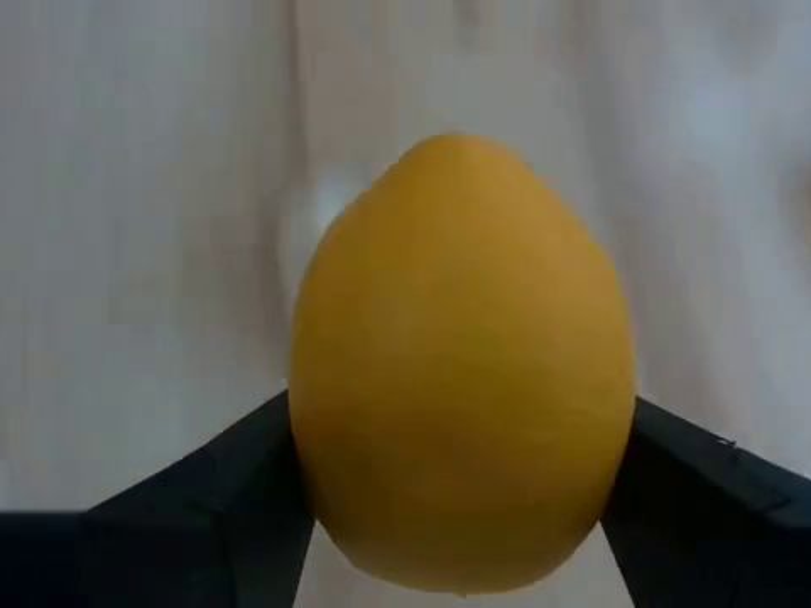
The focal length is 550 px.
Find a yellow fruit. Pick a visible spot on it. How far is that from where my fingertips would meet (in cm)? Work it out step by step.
Where the fingertips would meet: at (458, 401), depth ~ 10.9 cm
Yellow fruit: at (463, 385), depth ~ 6.8 cm
Ahead = object depth - fingertip depth = 6.8 - 10.9 = -4.1 cm
Right of the fingertips ~ -0.3 cm
Down from the fingertips ~ -0.9 cm
Straight-line distance = sqrt(ahead**2 + right**2 + down**2) = sqrt((-4.1)**2 + (-0.3)**2 + (-0.9)**2) = 4.2 cm
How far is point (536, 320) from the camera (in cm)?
6.9
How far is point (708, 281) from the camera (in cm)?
21.9
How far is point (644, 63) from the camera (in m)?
0.254
